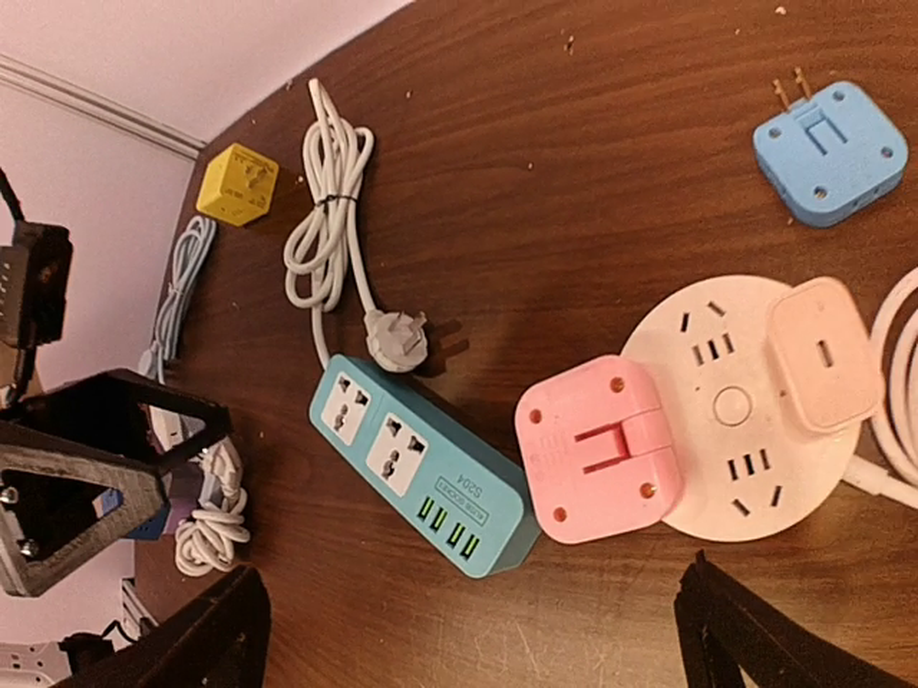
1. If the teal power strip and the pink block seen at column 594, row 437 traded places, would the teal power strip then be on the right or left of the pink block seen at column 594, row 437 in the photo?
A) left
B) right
B
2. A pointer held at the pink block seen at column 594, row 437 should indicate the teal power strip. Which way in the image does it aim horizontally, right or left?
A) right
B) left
B
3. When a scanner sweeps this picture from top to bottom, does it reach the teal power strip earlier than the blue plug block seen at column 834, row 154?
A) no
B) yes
A
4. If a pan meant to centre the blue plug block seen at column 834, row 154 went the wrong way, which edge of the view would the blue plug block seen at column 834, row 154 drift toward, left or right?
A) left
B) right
B
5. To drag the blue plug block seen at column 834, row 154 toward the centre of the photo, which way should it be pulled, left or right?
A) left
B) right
A
